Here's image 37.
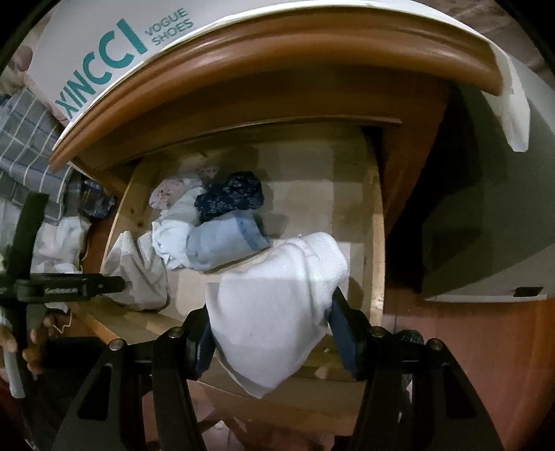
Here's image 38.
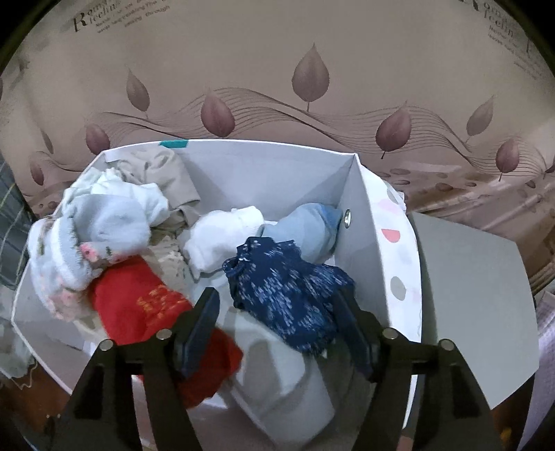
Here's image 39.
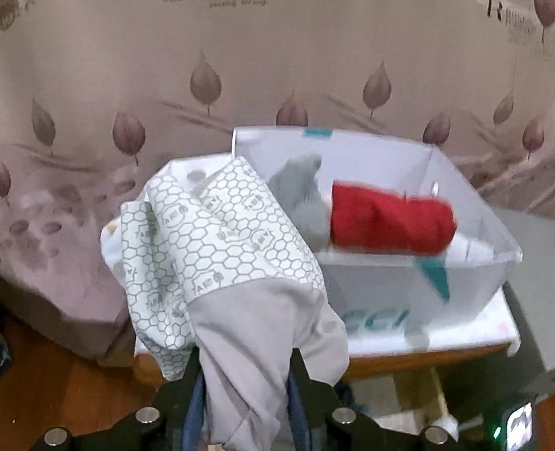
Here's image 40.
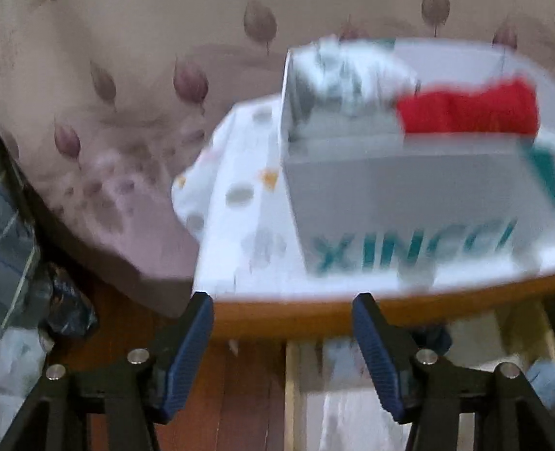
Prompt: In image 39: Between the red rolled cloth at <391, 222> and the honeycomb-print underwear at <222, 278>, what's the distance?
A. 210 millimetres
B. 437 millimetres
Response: A.

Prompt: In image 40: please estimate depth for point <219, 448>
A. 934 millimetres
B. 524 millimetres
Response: B.

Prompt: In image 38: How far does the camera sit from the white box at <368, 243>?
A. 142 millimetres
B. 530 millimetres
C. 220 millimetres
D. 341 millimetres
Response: A.

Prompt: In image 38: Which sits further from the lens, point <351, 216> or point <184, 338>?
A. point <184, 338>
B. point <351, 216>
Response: B.

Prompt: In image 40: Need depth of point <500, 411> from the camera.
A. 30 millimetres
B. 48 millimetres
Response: B.

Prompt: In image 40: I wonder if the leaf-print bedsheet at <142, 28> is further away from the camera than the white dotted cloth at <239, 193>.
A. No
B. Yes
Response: B.

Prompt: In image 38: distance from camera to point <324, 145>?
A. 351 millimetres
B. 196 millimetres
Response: A.

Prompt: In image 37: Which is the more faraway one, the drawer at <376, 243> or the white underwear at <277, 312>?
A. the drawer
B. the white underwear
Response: A.

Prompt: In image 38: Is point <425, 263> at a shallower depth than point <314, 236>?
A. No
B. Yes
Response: A.

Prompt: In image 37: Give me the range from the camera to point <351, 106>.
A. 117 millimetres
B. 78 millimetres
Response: A.

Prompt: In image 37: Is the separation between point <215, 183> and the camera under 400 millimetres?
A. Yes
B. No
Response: A.

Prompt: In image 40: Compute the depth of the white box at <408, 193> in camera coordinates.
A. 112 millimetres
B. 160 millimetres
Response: B.

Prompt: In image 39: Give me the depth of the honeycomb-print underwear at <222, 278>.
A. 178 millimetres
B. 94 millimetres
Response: B.

